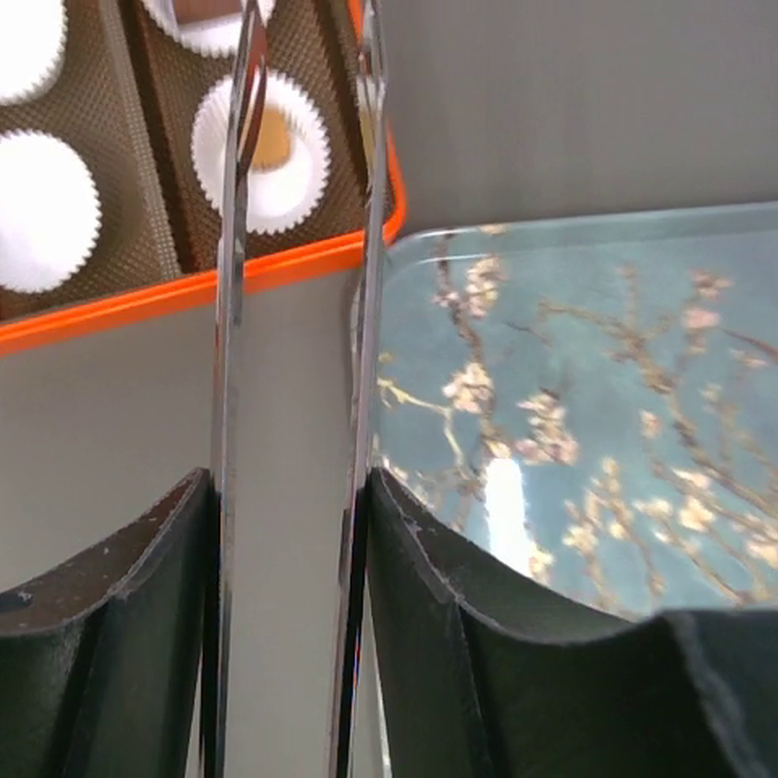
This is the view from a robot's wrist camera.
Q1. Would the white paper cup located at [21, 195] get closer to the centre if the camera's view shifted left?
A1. Yes

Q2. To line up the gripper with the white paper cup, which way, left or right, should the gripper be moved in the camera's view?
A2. Left

